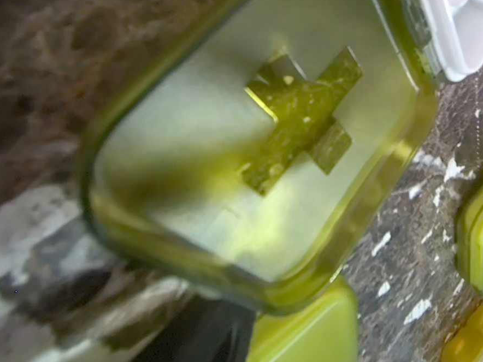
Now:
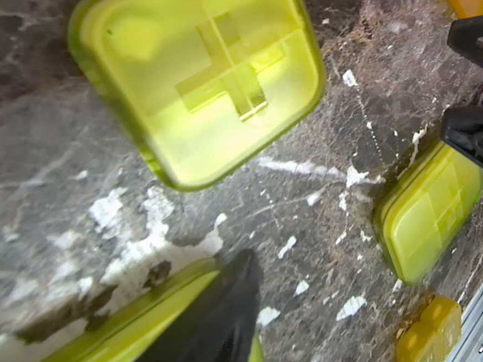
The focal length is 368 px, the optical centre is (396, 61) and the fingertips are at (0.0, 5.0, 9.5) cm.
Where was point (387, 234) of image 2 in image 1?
[473, 237]
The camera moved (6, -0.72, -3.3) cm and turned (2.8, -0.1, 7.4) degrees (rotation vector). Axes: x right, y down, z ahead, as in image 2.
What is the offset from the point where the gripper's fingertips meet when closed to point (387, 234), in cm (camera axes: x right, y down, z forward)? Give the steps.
Same point in image 1: (473, 237)
Lens distortion: small
Corrected for the turn = (473, 237) rotated by (-2.8, 0.1, -7.4) degrees = (499, 248)
Shift in x = 499 - 387 = 112 px
Pixels from centre = 499 - 396 = 103 px
Depth = (focal length × move right - pixels from centre × move ahead) / shift = (368 × 6 - 103 × (-3.3)) / 112 = (2208 - (-339.9)) / 112 = 2547.9 / 112 = 22.7 cm
Right of the camera ≈ -0.6 cm
Down from the camera ≈ 10.1 cm
Offset = (right, down, depth) - fingertips = (-0.6, 10.1, 22.7) - (0.0, 5.0, 9.5) = (-0.6, 5.1, 13.2) cm
Is that point where the fingertips would close? no
